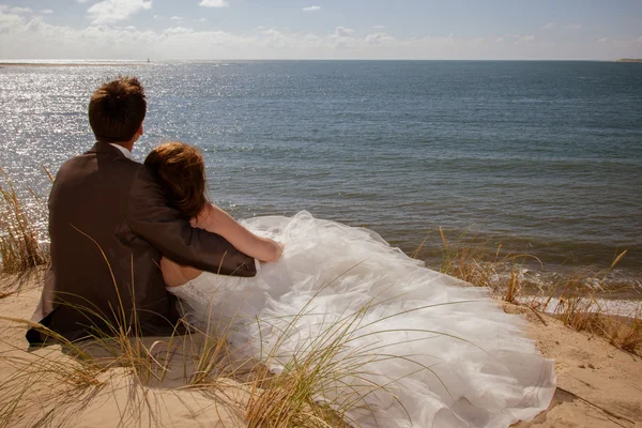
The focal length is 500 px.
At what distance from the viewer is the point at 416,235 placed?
9.80 metres

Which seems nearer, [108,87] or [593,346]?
[108,87]

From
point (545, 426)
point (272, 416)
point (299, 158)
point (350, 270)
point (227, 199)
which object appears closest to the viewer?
point (272, 416)

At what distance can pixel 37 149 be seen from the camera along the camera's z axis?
21.7 m

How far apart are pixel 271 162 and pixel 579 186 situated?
9.84 m

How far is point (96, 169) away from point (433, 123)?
95.9ft

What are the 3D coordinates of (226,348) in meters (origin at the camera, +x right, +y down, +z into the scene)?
(-0.58, 0.82, 3.09)

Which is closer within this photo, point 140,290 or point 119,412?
point 119,412

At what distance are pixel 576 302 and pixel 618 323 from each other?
16.3 inches

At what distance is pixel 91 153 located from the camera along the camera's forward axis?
3217 millimetres

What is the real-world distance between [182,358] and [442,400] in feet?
5.45

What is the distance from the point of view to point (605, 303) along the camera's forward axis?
677 centimetres

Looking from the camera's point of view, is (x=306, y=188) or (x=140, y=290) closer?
(x=140, y=290)

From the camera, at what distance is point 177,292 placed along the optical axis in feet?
12.3

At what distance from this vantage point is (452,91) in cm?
6262

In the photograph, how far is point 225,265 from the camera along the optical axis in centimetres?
343

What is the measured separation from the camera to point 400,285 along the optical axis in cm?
386

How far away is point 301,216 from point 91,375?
2295 millimetres

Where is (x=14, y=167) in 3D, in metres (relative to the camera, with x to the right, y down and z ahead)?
(-10.33, -1.57, 16.95)

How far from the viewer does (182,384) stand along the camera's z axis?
9.54 ft

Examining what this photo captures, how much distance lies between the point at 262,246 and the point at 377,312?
3.13ft

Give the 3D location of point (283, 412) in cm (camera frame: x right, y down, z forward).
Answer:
(-18, 95, 241)

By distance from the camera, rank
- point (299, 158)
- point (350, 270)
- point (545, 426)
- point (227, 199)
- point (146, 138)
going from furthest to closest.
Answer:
point (146, 138), point (299, 158), point (227, 199), point (350, 270), point (545, 426)
